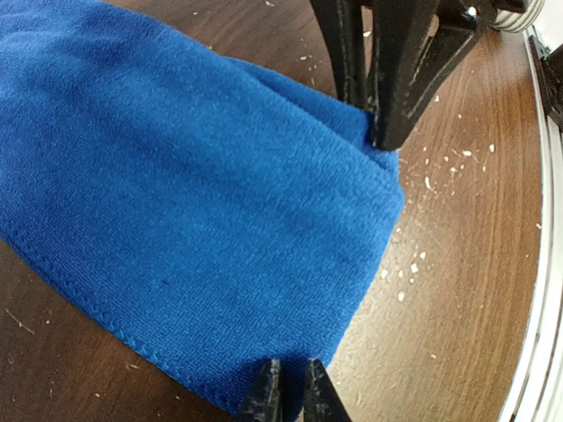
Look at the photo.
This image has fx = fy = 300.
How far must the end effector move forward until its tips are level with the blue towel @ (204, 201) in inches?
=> 1.2 inches.
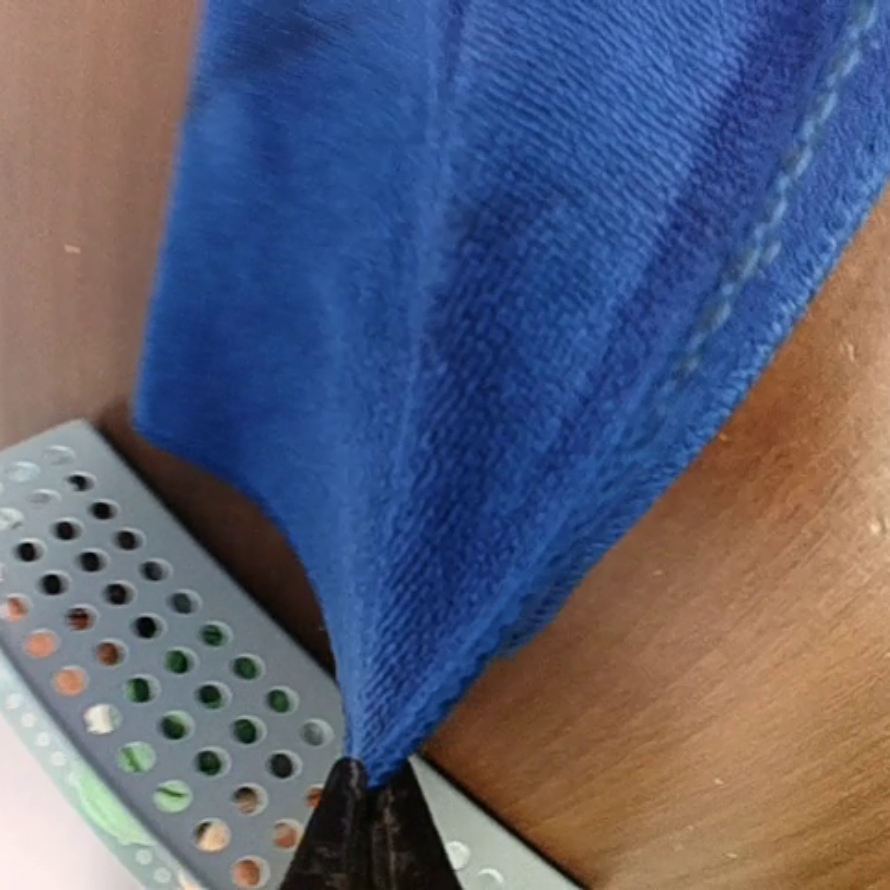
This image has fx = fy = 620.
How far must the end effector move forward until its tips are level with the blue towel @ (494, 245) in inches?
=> 1.7 inches.
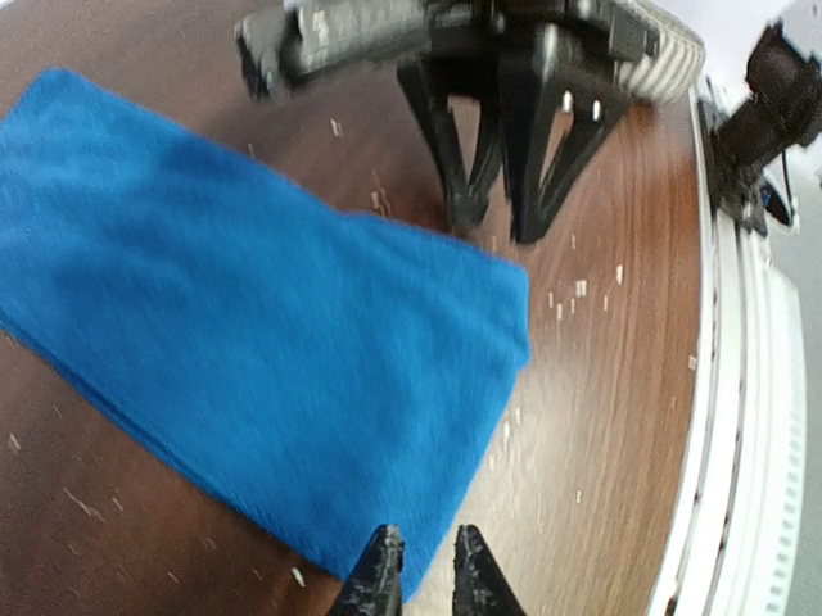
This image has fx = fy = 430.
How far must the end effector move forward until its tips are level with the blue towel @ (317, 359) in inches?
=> 3.0 inches.
